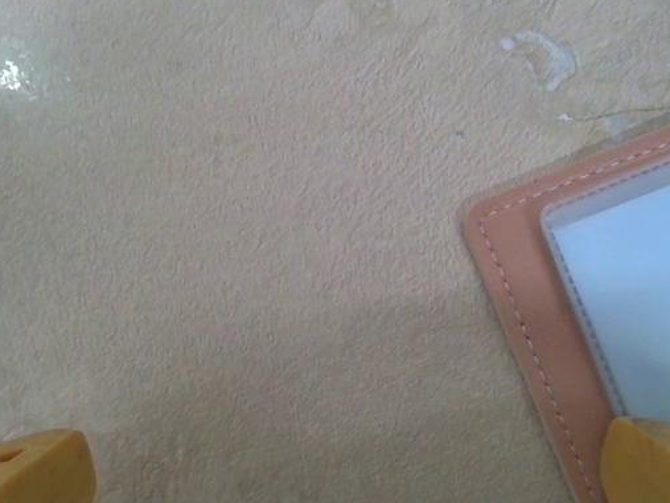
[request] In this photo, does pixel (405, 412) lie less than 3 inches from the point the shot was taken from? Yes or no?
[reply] no
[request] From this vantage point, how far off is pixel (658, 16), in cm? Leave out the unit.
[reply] 10
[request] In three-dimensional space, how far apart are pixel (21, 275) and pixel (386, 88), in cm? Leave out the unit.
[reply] 9
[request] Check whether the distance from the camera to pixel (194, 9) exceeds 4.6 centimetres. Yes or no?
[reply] yes
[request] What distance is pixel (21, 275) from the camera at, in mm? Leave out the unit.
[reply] 110
